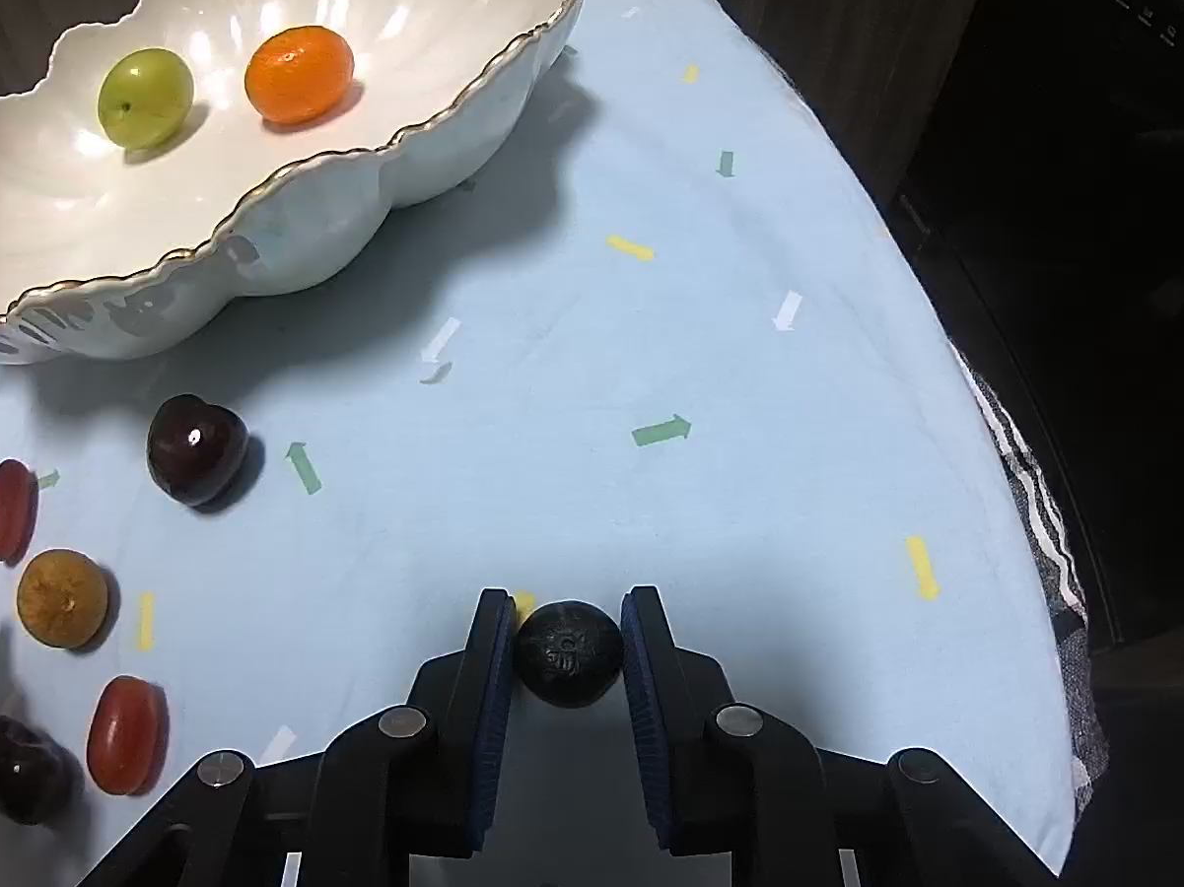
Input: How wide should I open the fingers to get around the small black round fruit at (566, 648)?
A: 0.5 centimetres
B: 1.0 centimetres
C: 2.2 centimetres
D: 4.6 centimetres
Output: C: 2.2 centimetres
